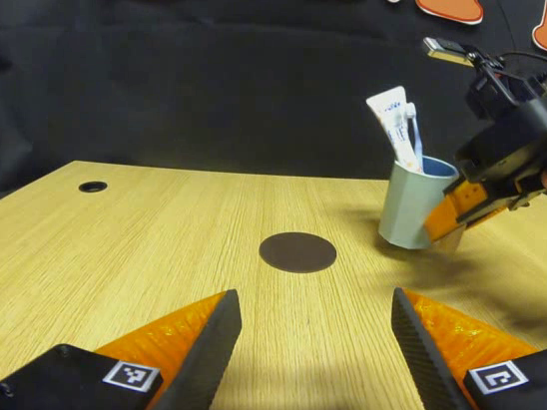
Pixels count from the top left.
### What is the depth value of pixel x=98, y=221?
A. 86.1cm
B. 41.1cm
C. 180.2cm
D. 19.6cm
B.

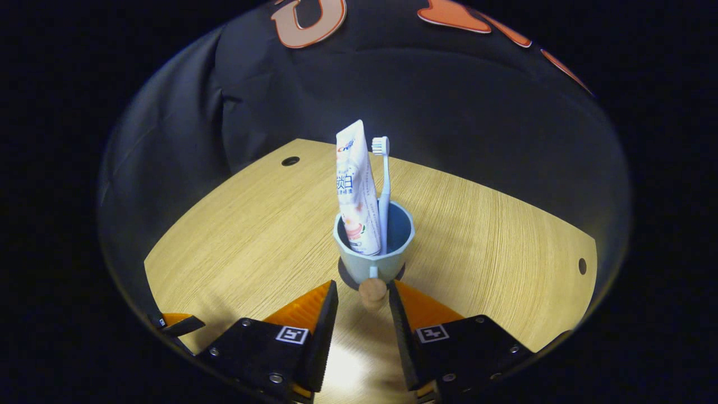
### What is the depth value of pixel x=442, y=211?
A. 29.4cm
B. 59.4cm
A.

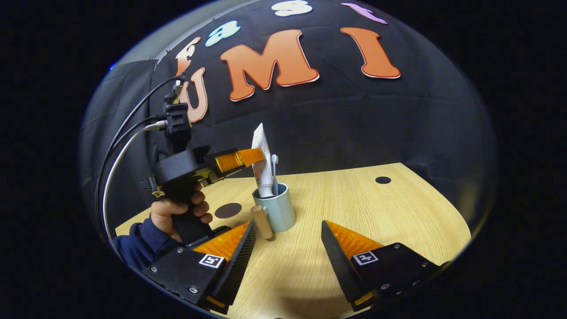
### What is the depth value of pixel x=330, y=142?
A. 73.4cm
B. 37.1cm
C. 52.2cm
C.

